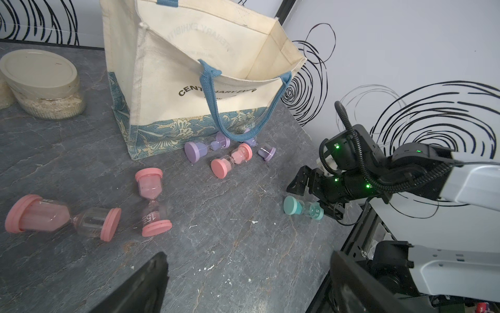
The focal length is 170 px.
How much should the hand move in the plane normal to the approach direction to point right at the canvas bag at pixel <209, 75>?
The gripper should go 5.0 cm left and 7.5 cm up.
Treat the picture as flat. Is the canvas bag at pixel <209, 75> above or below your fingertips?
In the picture, the canvas bag at pixel <209, 75> is above the fingertips.
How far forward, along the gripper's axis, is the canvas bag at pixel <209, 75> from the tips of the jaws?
The canvas bag at pixel <209, 75>: 18.0 cm.
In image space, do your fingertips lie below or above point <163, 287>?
In the image, the fingertips are above point <163, 287>.
